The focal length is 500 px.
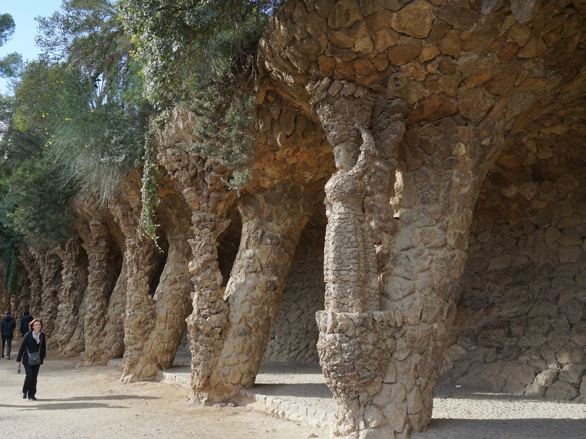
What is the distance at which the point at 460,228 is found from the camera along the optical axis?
5011mm

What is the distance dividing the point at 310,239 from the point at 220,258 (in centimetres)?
331

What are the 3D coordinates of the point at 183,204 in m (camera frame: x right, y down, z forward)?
(-2.09, -0.29, 9.42)

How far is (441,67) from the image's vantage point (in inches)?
189

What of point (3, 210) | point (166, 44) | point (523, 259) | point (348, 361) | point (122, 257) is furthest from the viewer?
point (3, 210)

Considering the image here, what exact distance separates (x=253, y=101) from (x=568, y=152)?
4139mm

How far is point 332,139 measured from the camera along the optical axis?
522cm

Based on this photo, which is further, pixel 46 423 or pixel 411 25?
pixel 46 423

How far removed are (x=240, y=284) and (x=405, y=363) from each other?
11.2 feet

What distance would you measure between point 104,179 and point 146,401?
13.2ft

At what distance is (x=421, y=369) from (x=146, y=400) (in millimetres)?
4725

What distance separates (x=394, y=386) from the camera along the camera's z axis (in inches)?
181

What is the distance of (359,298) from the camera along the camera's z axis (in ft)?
15.3

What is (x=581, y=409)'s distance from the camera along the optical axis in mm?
5514

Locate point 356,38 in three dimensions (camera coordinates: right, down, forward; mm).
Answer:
(601, -1725, 4769)

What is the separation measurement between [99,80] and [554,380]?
30.6 feet

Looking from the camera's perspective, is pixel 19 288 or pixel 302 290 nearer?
pixel 302 290

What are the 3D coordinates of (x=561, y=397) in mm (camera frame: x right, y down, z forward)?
(3140, 2087, 6021)

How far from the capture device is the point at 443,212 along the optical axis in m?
4.91

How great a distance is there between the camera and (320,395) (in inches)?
264

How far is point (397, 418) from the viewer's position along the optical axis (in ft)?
14.8

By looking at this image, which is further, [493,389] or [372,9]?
[493,389]

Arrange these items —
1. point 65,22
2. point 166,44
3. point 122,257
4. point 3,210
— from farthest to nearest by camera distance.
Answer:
point 3,210, point 122,257, point 65,22, point 166,44
